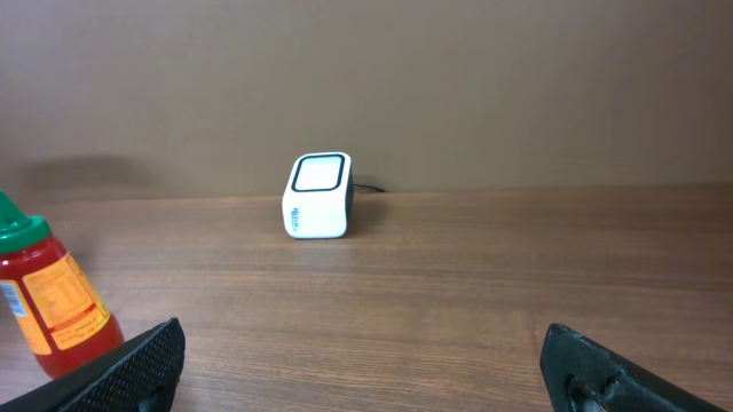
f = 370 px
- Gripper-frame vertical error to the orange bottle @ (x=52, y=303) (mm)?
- The up/down offset of the orange bottle @ (x=52, y=303) from the tool axis, in the gripper's frame, is 122 mm down.
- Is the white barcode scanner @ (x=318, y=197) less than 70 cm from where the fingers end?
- yep
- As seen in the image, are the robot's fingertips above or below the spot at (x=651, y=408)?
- The robot's fingertips appear above the spot at (x=651, y=408) in the image.
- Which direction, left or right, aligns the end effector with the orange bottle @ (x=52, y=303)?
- left
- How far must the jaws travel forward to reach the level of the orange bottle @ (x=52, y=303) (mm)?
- I'd say 159 mm.
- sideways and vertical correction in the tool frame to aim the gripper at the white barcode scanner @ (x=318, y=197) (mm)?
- Go 63 mm to the left and 130 mm down.
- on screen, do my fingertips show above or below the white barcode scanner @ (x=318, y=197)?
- In the shot, the fingertips are below the white barcode scanner @ (x=318, y=197).
